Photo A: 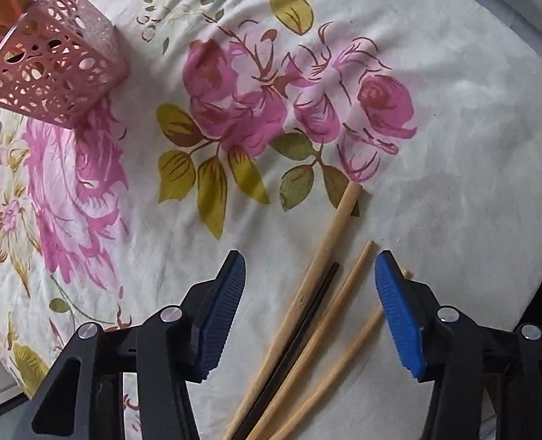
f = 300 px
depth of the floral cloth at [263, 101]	16 cm.
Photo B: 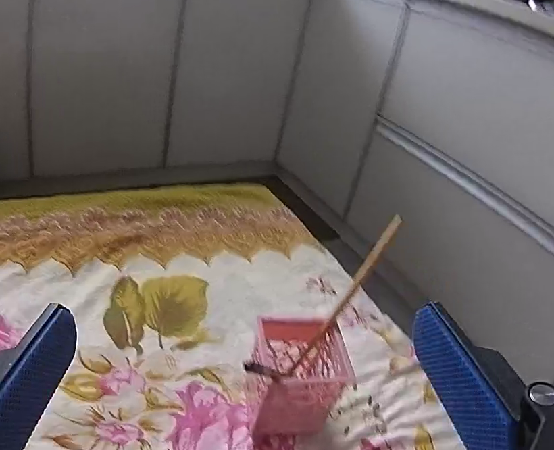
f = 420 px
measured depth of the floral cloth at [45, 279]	45 cm.
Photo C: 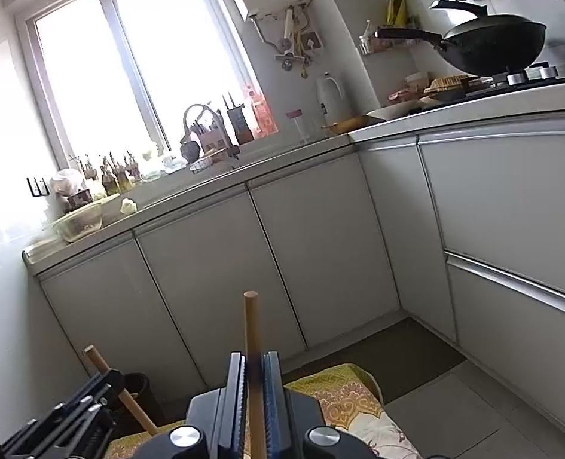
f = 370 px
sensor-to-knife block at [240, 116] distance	169 cm.
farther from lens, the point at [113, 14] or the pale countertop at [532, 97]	The point at [113, 14].
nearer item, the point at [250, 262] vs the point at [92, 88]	The point at [250, 262].
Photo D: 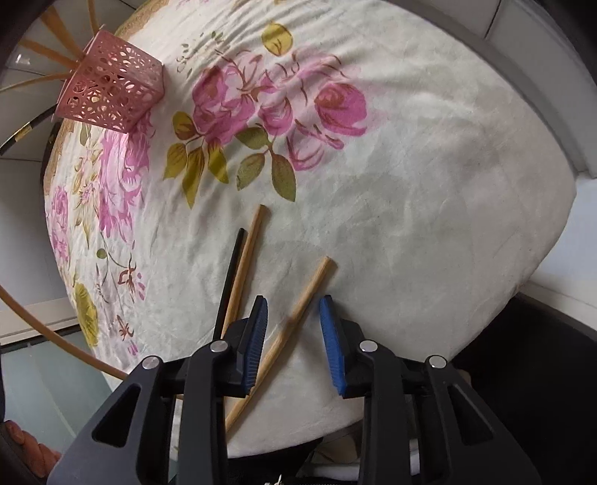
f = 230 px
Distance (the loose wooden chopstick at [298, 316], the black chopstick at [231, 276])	5 cm.
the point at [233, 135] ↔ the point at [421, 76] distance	13 cm.
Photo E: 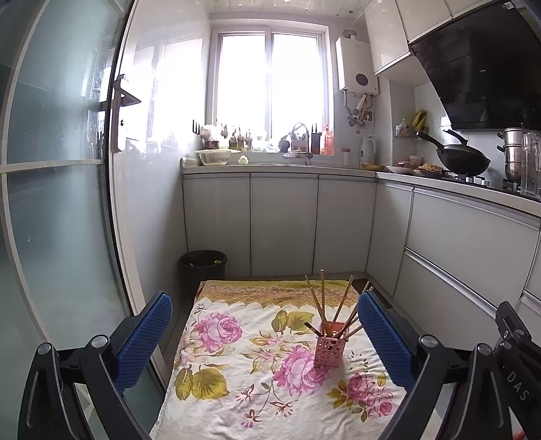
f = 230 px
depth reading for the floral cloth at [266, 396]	39 cm.
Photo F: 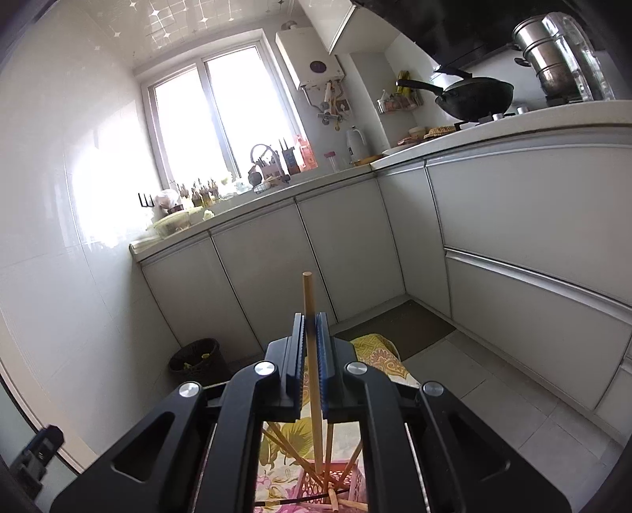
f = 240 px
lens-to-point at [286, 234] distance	106 cm.
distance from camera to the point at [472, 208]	58 cm.
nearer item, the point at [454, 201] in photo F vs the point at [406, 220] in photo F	The point at [454, 201] in photo F.
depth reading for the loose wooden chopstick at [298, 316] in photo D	13 cm.
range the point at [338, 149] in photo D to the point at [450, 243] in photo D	8 cm.
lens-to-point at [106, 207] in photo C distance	137 cm.
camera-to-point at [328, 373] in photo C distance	76 cm.
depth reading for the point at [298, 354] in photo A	16 cm.
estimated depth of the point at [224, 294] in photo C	122 cm.
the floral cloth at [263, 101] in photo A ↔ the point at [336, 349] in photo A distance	15 cm.
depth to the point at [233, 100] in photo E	181 cm.
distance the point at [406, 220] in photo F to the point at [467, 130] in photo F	56 cm.
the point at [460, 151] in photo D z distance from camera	9 cm.
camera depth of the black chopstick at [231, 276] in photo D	14 cm.
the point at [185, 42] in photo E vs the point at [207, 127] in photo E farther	The point at [207, 127] in photo E.
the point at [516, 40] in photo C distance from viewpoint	67 cm.
